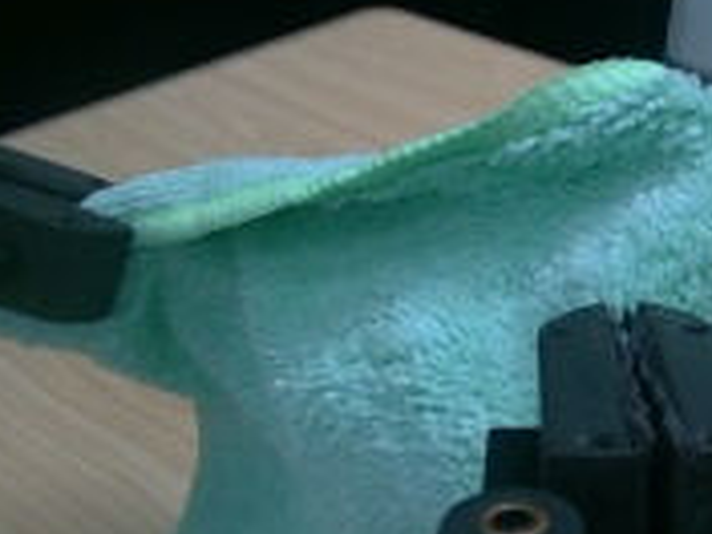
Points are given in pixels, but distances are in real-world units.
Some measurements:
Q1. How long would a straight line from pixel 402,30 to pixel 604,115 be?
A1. roughly 57.9 cm

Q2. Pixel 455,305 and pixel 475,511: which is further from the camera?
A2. pixel 455,305

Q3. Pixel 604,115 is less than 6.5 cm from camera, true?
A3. no

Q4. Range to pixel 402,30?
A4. roughly 69.3 cm

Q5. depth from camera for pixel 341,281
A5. roughly 17.0 cm

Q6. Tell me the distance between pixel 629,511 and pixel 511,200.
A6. roughly 9.2 cm

